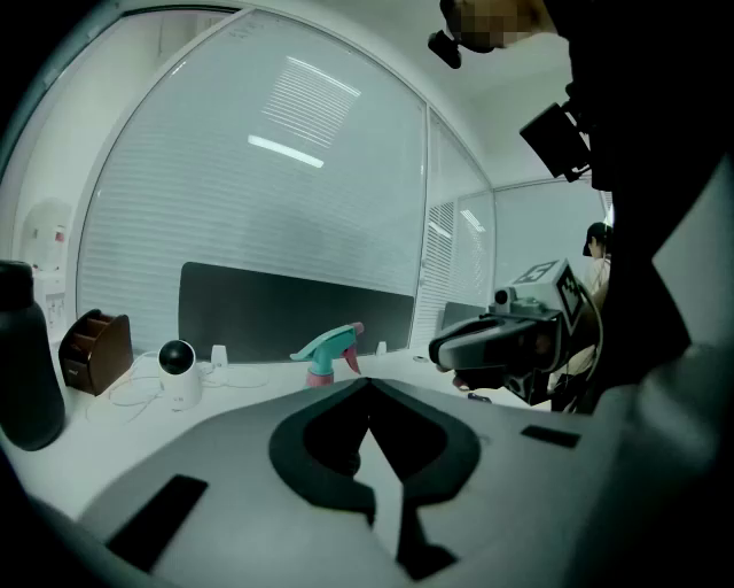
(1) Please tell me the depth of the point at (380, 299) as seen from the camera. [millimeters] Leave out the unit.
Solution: 638
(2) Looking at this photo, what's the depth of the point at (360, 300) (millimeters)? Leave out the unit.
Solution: 586
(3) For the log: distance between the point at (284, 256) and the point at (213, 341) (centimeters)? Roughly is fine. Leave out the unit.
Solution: 30
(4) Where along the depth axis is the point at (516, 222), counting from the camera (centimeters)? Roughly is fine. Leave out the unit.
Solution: 129
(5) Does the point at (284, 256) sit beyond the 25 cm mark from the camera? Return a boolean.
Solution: True
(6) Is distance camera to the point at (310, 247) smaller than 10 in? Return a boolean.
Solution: False
